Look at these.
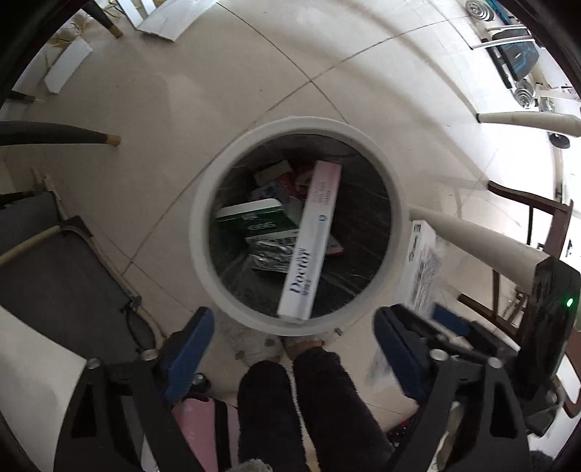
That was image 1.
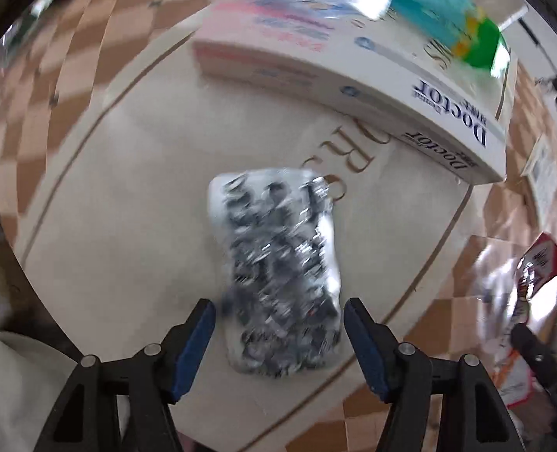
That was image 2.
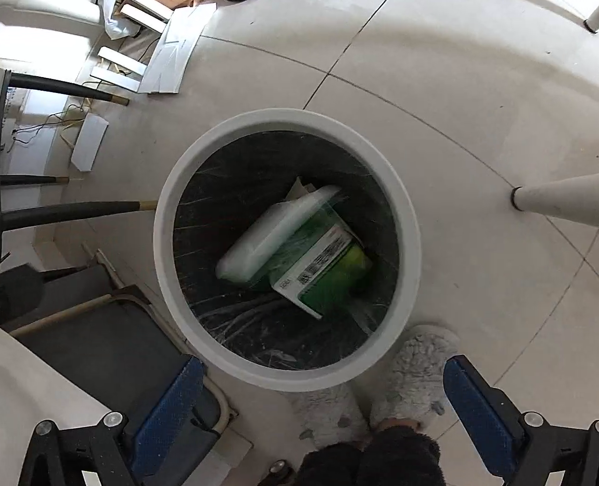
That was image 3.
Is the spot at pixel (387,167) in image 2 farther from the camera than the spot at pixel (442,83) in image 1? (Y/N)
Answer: N
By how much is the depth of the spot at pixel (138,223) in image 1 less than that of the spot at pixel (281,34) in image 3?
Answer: 0.104 m
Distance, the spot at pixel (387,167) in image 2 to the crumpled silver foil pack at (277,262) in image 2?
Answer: about 0.093 m
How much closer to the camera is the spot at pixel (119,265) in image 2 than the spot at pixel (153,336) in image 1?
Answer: 0.313 m
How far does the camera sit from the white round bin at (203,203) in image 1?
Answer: about 0.221 m
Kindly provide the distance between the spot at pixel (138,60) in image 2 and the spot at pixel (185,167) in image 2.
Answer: about 0.107 m
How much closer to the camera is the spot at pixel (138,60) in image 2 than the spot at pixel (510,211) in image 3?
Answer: 0.288 m
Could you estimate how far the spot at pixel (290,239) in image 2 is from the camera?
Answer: about 0.123 m
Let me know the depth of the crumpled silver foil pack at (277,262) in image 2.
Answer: about 0.121 m
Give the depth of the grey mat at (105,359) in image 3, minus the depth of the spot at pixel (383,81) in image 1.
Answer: 0.073 m
